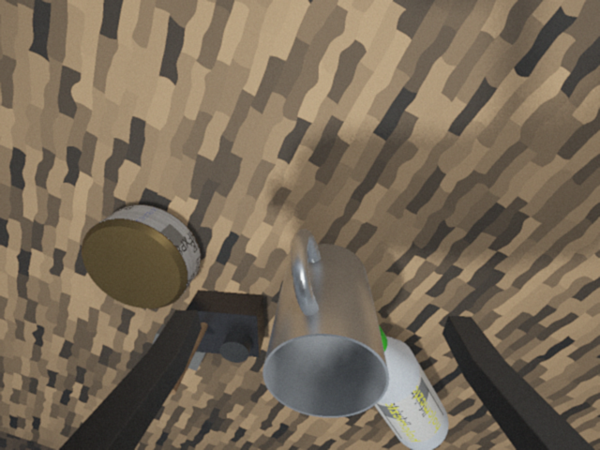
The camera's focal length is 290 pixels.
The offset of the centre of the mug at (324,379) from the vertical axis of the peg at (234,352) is 93 mm.
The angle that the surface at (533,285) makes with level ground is 0 deg.
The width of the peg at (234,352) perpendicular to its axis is 26 mm.
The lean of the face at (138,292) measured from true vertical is 90 deg.
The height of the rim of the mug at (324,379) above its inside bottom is 93 mm.
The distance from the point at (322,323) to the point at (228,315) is 117 mm.
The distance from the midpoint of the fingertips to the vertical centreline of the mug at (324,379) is 65 mm.
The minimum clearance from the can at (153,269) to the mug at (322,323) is 74 mm.
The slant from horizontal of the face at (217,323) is 0 deg.
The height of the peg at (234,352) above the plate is 12 mm.
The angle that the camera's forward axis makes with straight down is 27 deg.
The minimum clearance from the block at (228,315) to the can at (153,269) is 12 mm.
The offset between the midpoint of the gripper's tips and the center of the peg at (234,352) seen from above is 139 mm.
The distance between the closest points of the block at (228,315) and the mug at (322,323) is 25 mm.
